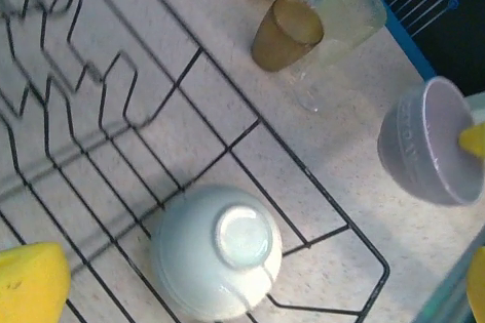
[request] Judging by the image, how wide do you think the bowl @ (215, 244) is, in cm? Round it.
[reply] 10
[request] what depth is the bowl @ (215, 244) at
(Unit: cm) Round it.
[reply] 30
